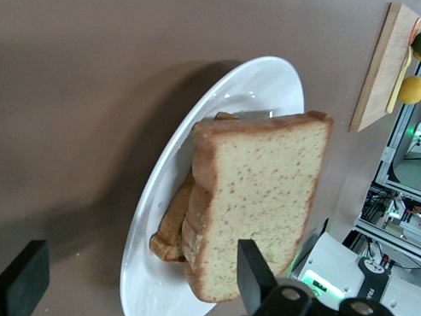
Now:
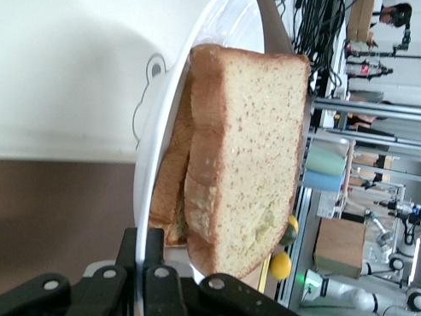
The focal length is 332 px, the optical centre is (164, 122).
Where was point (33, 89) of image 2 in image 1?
out of view
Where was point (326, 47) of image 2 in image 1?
out of view
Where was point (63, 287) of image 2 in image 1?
on the gripper
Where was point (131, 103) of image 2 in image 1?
out of view
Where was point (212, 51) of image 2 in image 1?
moved
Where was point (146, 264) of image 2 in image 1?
on the gripper
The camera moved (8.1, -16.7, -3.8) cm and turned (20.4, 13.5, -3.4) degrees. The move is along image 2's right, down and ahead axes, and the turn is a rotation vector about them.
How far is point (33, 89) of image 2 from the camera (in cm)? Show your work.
In image 1: out of view, so can't triangulate
Depth ≈ 22.3 cm
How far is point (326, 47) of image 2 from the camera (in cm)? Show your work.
In image 1: out of view, so can't triangulate
Depth ≈ 109.2 cm
